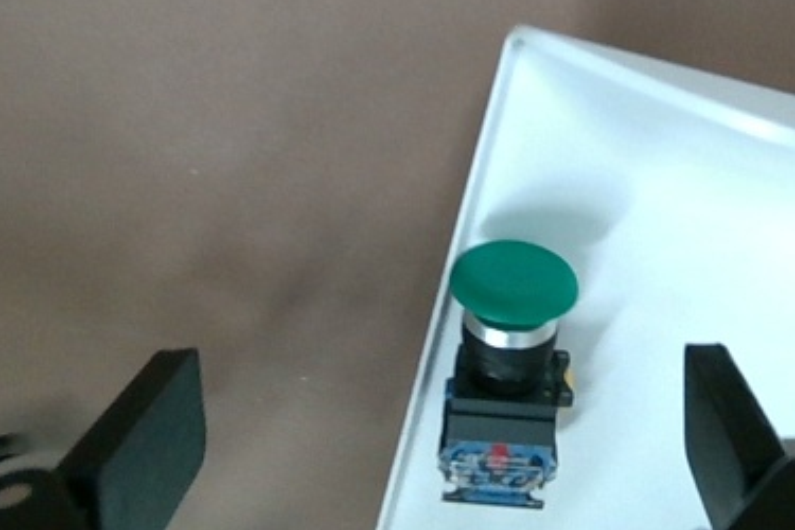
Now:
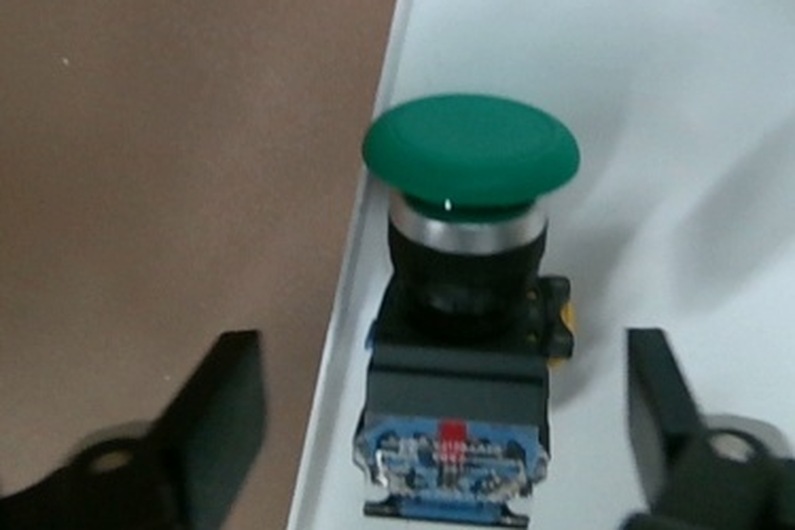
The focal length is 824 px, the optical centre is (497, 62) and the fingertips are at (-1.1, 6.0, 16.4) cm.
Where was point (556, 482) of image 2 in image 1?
[560, 479]
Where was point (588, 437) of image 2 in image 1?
[580, 450]
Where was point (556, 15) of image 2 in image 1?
[565, 190]
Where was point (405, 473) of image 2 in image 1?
[469, 475]
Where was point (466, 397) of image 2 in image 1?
[508, 429]
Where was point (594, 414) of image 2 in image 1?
[582, 434]
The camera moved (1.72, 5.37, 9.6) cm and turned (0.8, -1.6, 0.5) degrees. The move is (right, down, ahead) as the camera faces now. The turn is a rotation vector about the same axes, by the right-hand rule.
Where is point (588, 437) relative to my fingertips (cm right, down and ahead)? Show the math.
In image 1: (580, 450)
Lens distortion: small
With the camera's turn undone = (580, 450) rotated by (-0.8, 1.6, -0.5) degrees = (607, 465)
Disparity in y = 465 - 437 = 28 px
Pixels from centre = 465 - 62 = 403 px
Depth = (focal length * move down - pixels from centre * move ahead) / disparity = (824 * 5.37 - 403 * 9.6) / 28 = (4424.88 - 3868.8) / 28 = 556.08 / 28 = 19.9 cm
Right of the camera = (x - centre x) * depth / focal length = (588 - 497) * 19.9 / 824 = 2.2 cm
Down from the camera = (y - centre y) * depth / focal length = (437 - 62) * 19.9 / 824 = 9.1 cm
From the fingertips = (right, down, depth) - fingertips = (2.2, 9.1, 19.9) - (-1.1, 6.0, 16.4) = (3.3, 3.1, 3.5) cm
Between the fingers? no
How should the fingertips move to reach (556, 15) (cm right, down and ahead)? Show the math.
In image 1: (565, 190)
Lens distortion: small
With the camera's turn undone = (565, 190) rotated by (-0.8, 1.6, -0.5) degrees = (590, 201)
Disparity in y = 201 - 15 = 186 px
Pixels from centre = 201 - 62 = 139 px
Depth = (focal length * move down - pixels from centre * move ahead) / disparity = (824 * 5.37 - 139 * 9.6) / 186 = (4424.88 - 1334.4) / 186 = 3090.48 / 186 = 16.6 cm
Right of the camera = (x - centre x) * depth / focal length = (556 - 497) * 16.6 / 824 = 1.2 cm
Down from the camera = (y - centre y) * depth / focal length = (15 - 62) * 16.6 / 824 = -0.9 cm
From the fingertips = (right, down, depth) - fingertips = (1.2, -0.9, 16.6) - (-1.1, 6.0, 16.4) = (2.3, -6.9, 0.2) cm
Between the fingers? no
